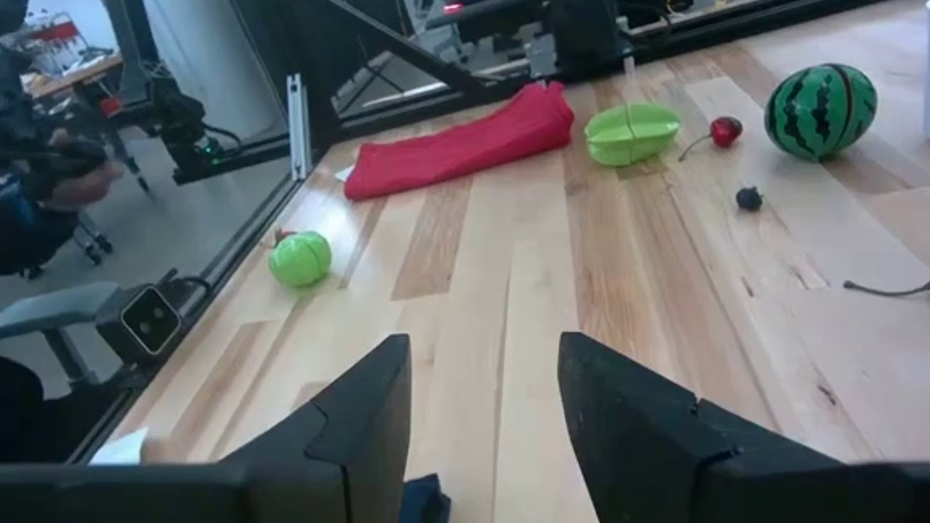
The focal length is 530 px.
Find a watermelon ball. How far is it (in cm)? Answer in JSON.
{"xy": [820, 107], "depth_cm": 34.1}
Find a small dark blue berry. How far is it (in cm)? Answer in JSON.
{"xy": [749, 199], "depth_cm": 34.3}
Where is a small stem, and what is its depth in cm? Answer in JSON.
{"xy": [929, 285], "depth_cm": 25.6}
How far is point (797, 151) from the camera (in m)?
0.363
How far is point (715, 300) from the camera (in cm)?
29.1
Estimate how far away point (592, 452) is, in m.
0.088
